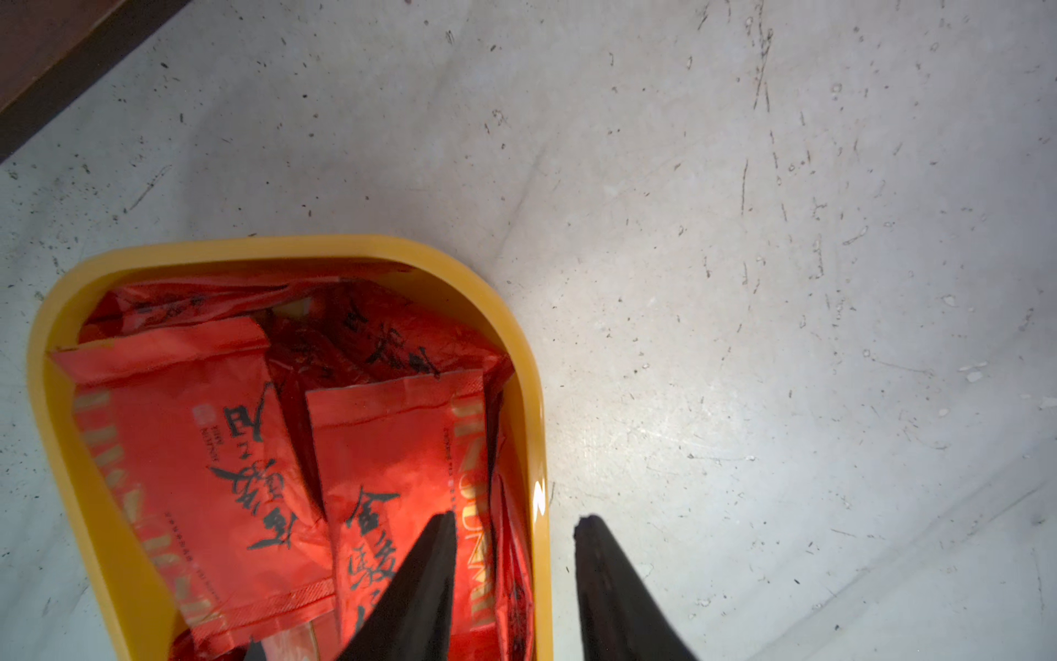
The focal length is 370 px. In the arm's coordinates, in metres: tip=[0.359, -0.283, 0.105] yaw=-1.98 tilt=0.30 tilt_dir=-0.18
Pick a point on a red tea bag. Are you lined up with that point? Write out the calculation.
Red tea bag: pixel (398, 338)
Spot straight below the gripper: (524, 492)
Error right in the picture: about -0.050 m
Error up in the picture: about 0.037 m
Picture right, in the arm's axes = (cos(yaw), sin(yaw)) = (cos(-1.98), sin(-1.98)) = (-0.398, -0.917)
Picture up, in the arm's axes = (-sin(yaw), cos(yaw)) = (0.917, -0.398)
Move = error right * picture right + error up * picture up = -0.050 * (-0.398, -0.917) + 0.037 * (0.917, -0.398) = (0.054, 0.031) m
Goal = tip + move = (0.359, -0.283) + (0.054, 0.031) = (0.413, -0.252) m
Length of the move = sqrt(0.054^2 + 0.031^2) = 0.062 m
Lined up (within 0.02 m)? 0.062 >= 0.02, so no
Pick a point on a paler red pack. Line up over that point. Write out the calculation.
Paler red pack: pixel (178, 416)
Spot straight below the gripper: (524, 492)
Error right in the picture: about -0.100 m
Error up in the picture: about 0.024 m
Picture right, in the arm's axes = (cos(yaw), sin(yaw)) = (cos(-1.98), sin(-1.98)) = (-0.398, -0.917)
Picture up, in the arm's axes = (-sin(yaw), cos(yaw)) = (0.917, -0.398)
Move = error right * picture right + error up * picture up = -0.100 * (-0.398, -0.917) + 0.024 * (0.917, -0.398) = (0.062, 0.082) m
Goal = tip + move = (0.359, -0.283) + (0.062, 0.082) = (0.421, -0.201) m
Length of the move = sqrt(0.062^2 + 0.082^2) = 0.103 m
Lined up to begin with (within 0.02 m)? 0.103 >= 0.02, so no
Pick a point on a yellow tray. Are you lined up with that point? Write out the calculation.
Yellow tray: pixel (141, 616)
Spot straight below the gripper: (524, 492)
Error right in the picture: about -0.147 m
Error up in the picture: about -0.060 m
Picture right, in the arm's axes = (cos(yaw), sin(yaw)) = (cos(-1.98), sin(-1.98)) = (-0.398, -0.917)
Picture up, in the arm's axes = (-sin(yaw), cos(yaw)) = (0.917, -0.398)
Move = error right * picture right + error up * picture up = -0.147 * (-0.398, -0.917) + (-0.060) * (0.917, -0.398) = (0.003, 0.159) m
Goal = tip + move = (0.359, -0.283) + (0.003, 0.159) = (0.362, -0.124) m
Length of the move = sqrt(0.003^2 + 0.159^2) = 0.159 m
Lined up (within 0.02 m)? 0.159 >= 0.02, so no
